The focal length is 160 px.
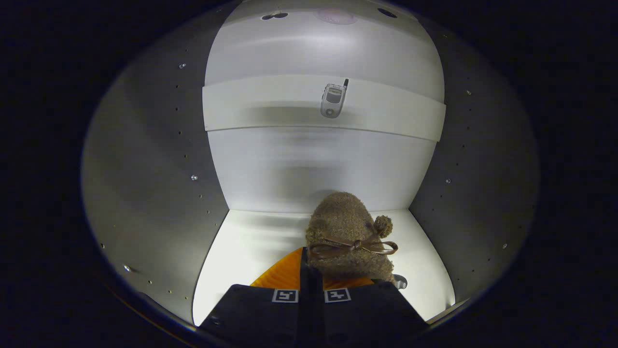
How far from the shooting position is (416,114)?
0.166 meters

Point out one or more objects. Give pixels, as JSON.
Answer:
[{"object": "white shoe cabinet", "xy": [154, 169]}, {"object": "fuzzy brown slipper", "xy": [347, 237]}]

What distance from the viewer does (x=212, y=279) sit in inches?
4.67

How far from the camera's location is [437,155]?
0.192 meters

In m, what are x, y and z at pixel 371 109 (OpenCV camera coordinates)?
(0.072, -0.099, 0.166)

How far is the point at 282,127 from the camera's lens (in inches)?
6.91

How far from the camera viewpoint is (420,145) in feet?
0.636

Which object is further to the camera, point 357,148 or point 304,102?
point 357,148

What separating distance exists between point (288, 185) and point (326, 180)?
0.177ft

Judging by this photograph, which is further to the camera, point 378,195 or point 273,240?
point 378,195

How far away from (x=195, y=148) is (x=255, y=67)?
0.134 m

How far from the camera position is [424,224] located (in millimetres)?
214

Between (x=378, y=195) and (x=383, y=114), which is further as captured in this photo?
(x=378, y=195)

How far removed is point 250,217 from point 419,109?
312 mm

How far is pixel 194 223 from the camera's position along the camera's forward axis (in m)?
0.148

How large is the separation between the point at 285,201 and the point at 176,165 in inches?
6.49

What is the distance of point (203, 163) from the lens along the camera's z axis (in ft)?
0.578

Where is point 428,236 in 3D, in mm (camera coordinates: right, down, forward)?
(196, 108, 198)
